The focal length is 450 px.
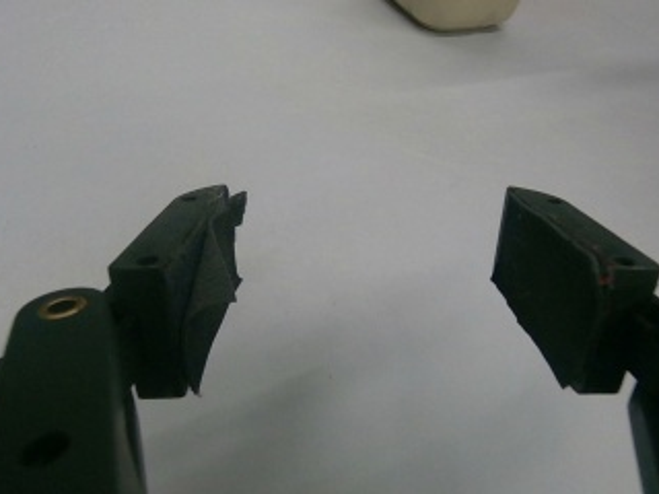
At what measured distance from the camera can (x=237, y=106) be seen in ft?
0.673

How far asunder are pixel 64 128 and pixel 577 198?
0.222 metres

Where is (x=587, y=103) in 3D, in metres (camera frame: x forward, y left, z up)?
(0.262, -0.156, 0.086)

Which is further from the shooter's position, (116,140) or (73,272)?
(116,140)

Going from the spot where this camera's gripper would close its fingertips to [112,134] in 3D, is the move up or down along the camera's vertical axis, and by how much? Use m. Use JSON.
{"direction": "up", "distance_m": 0.040}

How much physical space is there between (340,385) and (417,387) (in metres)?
0.023

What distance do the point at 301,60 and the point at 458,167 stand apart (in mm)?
104

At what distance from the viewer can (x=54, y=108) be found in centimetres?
18.5

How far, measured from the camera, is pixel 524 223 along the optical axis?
0.097 meters

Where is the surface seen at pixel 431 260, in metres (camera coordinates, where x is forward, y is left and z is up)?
(0.166, -0.038, -0.005)

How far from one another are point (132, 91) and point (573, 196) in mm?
206

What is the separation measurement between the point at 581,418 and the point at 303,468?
8.7 centimetres

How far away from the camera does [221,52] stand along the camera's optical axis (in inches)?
9.13

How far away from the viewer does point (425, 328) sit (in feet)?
0.482

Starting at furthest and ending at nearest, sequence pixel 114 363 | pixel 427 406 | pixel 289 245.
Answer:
pixel 289 245, pixel 427 406, pixel 114 363

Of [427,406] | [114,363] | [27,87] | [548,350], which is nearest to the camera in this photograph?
[114,363]

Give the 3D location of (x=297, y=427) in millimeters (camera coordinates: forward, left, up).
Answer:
(121, 9, -49)

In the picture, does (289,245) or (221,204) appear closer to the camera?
(221,204)

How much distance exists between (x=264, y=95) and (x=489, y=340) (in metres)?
0.149

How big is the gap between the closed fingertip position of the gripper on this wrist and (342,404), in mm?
53

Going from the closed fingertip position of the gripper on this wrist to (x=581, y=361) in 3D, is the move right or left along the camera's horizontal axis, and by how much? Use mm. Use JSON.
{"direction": "right", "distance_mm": 38}

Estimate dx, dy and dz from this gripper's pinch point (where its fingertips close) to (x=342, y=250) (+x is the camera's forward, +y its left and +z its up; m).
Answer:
(0.055, 0.003, -0.006)

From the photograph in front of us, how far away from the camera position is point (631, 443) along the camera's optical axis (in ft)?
0.434

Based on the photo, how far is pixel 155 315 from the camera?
7.5 cm

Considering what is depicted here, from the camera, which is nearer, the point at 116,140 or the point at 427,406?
the point at 427,406

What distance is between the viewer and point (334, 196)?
0.179 meters

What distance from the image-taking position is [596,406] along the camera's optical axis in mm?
138
